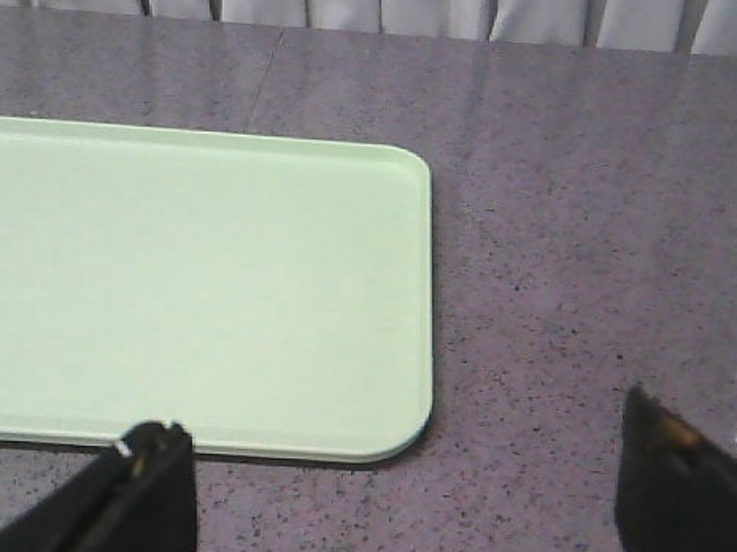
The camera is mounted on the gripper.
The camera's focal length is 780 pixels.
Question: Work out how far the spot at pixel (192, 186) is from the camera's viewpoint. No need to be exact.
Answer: 20 in.

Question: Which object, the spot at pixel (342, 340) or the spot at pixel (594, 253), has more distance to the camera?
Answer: The spot at pixel (594, 253).

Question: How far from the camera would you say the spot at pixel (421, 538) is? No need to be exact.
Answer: 13 in.

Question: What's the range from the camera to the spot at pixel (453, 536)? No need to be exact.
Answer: 13 in.

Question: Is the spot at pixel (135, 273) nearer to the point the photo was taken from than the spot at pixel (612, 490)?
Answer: No.

